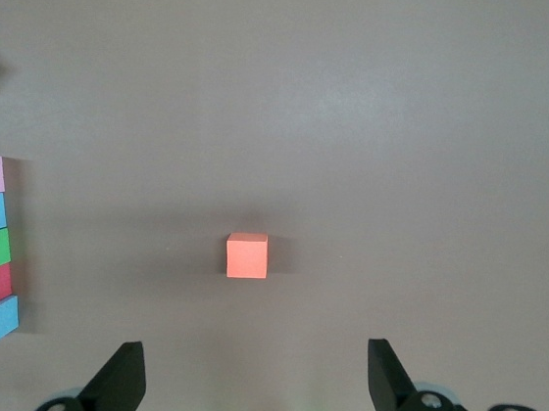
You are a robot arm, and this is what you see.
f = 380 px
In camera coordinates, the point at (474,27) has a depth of 59.0 centimetres.
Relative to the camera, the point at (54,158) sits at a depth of 63.8 centimetres.
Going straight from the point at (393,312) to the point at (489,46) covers 46.8 centimetres.
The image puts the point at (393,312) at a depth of 66.4 centimetres.
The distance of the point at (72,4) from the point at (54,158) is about 24.6 centimetres.
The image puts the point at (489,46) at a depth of 59.3 centimetres.
